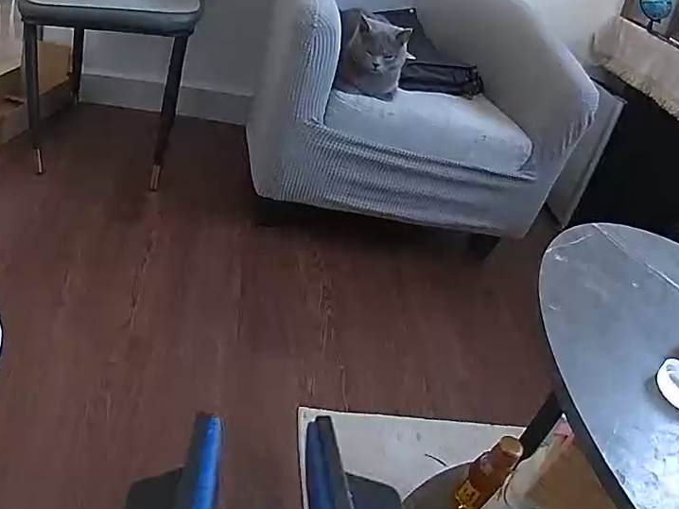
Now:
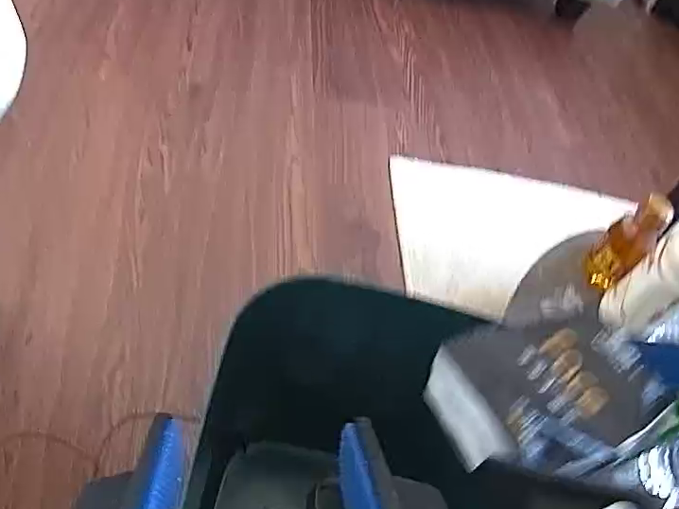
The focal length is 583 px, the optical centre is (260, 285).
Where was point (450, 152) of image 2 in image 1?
[353, 398]
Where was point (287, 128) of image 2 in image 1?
[210, 380]
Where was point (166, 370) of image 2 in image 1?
out of view
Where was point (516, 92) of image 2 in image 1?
[420, 335]
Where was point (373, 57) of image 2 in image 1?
[291, 312]
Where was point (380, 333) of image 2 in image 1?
out of view
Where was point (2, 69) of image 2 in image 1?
out of view
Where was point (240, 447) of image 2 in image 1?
out of view
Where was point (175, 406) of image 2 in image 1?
out of view
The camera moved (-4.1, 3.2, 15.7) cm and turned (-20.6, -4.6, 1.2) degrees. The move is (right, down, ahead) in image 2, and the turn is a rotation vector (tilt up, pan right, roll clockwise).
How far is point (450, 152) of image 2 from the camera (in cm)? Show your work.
Same point in image 1: (353, 398)
Lens distortion: too large to triangulate
Depth ≈ 81.1 cm
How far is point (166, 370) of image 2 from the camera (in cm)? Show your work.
Same point in image 1: out of view, so can't triangulate
Depth ≈ 59.5 cm
